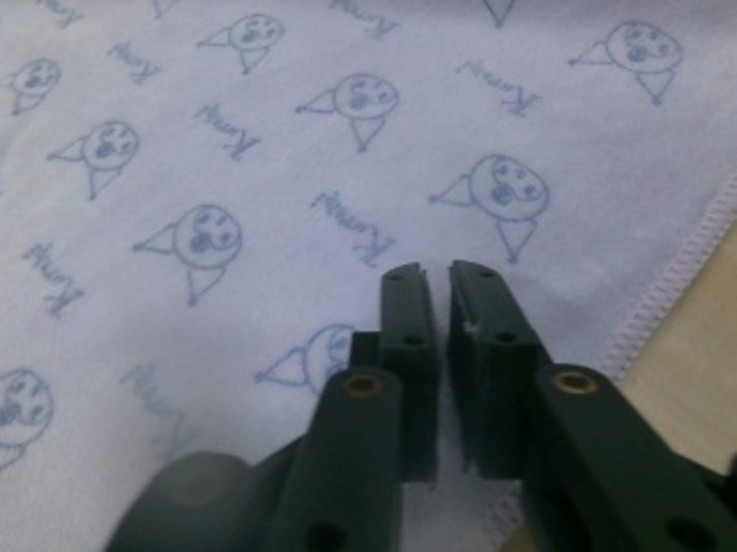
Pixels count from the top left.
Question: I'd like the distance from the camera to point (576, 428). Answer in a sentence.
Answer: Point (576, 428) has a depth from the camera of 6.0 cm.

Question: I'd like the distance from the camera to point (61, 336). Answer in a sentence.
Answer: Point (61, 336) has a depth from the camera of 15.0 cm.

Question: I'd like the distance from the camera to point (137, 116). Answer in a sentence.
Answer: Point (137, 116) has a depth from the camera of 19.1 cm.

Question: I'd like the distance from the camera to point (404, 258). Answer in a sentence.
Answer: Point (404, 258) has a depth from the camera of 13.7 cm.

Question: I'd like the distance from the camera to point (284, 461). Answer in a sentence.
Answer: Point (284, 461) has a depth from the camera of 6.2 cm.

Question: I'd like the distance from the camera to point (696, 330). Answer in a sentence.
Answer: Point (696, 330) has a depth from the camera of 11.5 cm.

